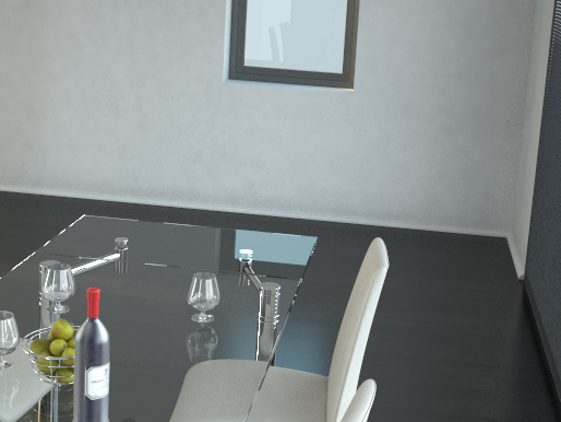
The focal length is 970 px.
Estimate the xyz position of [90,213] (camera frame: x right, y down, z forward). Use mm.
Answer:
(-1279, 14, 6576)

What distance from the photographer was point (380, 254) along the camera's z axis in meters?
2.88

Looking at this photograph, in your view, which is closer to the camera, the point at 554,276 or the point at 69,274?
the point at 69,274

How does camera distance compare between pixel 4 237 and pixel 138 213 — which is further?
pixel 138 213

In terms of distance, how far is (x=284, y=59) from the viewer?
6.72 meters

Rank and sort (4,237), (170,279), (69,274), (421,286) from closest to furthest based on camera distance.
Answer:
1. (69,274)
2. (170,279)
3. (421,286)
4. (4,237)

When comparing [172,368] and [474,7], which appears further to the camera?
[474,7]

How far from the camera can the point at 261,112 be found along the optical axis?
662 cm

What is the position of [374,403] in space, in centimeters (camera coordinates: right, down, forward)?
(39, 80, 408)

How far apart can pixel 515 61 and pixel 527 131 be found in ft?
1.72

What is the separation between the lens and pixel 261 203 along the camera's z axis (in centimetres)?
679

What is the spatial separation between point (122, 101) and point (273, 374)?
396 centimetres

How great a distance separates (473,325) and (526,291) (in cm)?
70

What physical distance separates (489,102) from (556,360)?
2.48 m

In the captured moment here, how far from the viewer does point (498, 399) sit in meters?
4.17

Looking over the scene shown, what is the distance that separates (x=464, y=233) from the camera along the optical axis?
6599mm

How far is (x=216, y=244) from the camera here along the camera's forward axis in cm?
361

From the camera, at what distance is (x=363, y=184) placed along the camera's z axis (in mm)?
6645

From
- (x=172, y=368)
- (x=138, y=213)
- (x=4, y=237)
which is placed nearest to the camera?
(x=172, y=368)

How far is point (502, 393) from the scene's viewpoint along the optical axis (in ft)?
13.9

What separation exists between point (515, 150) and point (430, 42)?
925mm

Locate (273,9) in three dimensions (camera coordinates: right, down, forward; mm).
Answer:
(-50, -1397, 6643)

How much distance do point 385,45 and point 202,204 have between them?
170cm
